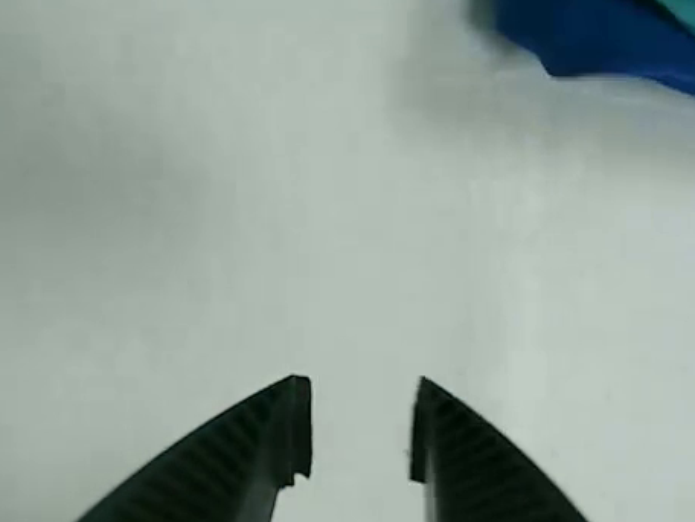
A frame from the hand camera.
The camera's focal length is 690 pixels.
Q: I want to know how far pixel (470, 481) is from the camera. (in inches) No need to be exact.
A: 4
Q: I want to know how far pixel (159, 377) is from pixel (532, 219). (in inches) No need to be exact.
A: 5
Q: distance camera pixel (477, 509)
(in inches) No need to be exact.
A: 4
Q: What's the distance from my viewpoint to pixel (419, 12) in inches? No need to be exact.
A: 8
